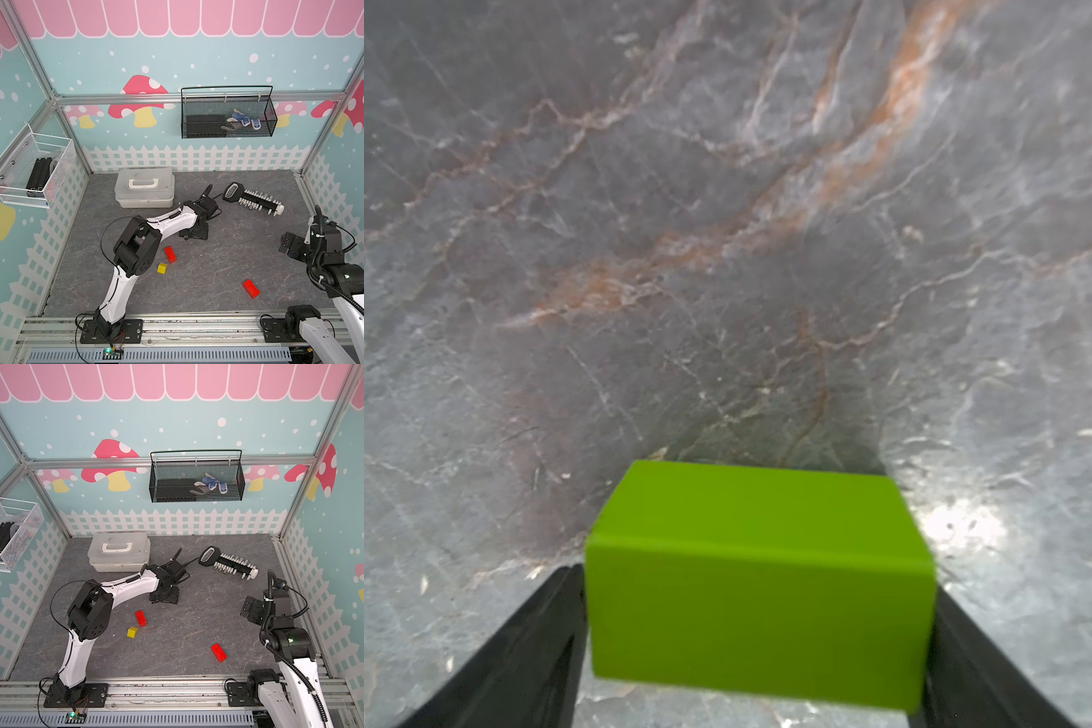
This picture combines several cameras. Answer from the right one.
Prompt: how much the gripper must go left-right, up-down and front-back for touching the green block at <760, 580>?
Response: right: 0.5 centimetres, then up: 2.1 centimetres, then back: 1.2 centimetres

